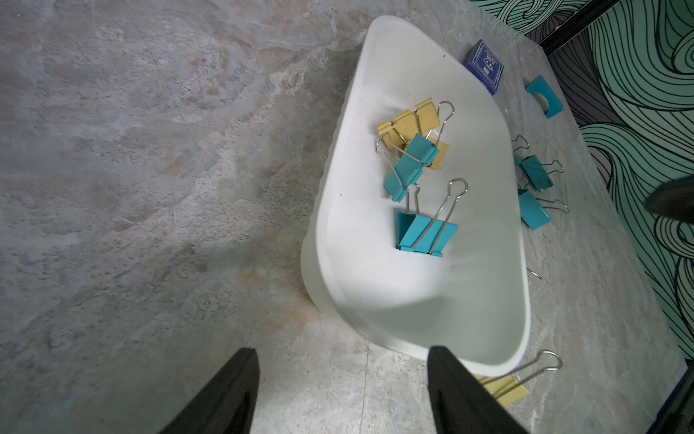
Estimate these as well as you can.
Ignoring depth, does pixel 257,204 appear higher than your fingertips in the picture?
Yes.

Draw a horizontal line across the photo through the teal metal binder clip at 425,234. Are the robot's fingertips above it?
No.

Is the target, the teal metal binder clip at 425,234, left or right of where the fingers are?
The answer is right.

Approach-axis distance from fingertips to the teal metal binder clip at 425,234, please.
About 121 millimeters.

